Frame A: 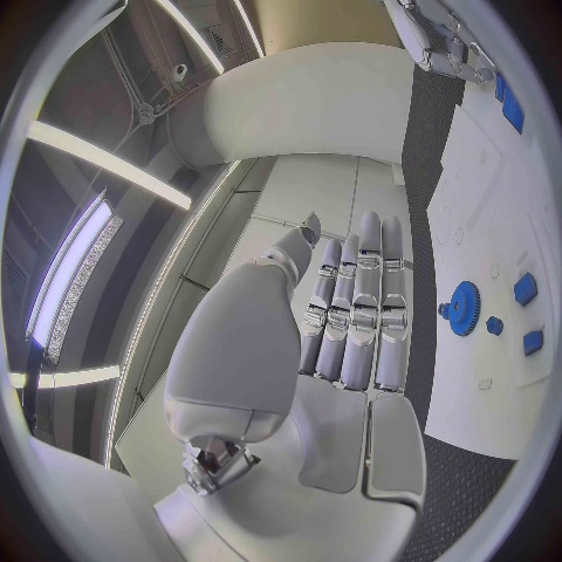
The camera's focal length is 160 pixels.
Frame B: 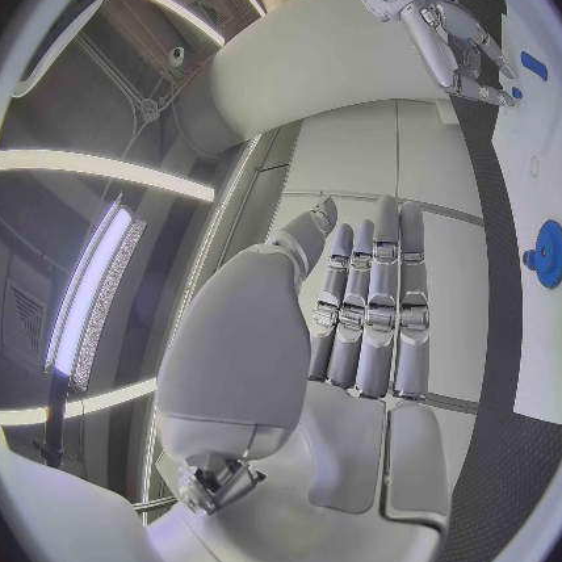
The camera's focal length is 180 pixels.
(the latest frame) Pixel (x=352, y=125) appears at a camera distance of 47.4 inches.
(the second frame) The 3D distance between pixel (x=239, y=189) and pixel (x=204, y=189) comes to 21.1 inches.
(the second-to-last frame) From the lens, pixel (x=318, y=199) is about 50.4 inches away.
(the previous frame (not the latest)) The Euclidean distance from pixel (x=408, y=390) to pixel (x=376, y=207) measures 50.1 inches.
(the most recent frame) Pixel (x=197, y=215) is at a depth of 60.4 inches.
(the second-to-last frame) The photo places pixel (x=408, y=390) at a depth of 9.2 inches.
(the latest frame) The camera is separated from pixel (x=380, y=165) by 40.2 inches.
